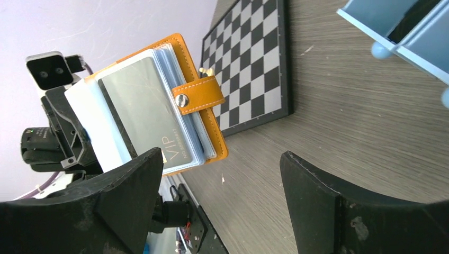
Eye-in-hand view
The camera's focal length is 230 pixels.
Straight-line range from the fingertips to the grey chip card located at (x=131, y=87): 89 millimetres.
